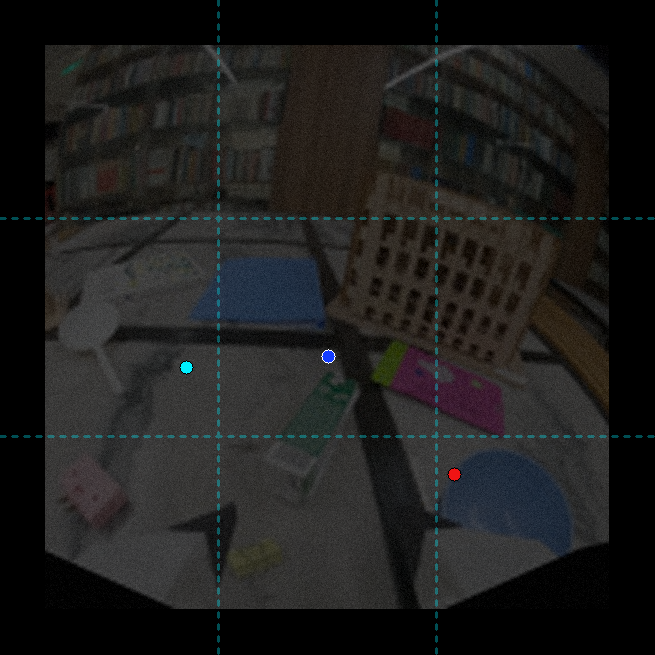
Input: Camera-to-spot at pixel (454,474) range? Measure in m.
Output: About 0.204 m.
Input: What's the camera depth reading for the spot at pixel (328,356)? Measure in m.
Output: About 0.439 m.
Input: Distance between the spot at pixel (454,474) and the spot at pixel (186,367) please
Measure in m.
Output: About 0.339 m.
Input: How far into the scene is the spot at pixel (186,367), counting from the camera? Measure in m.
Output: About 0.371 m.
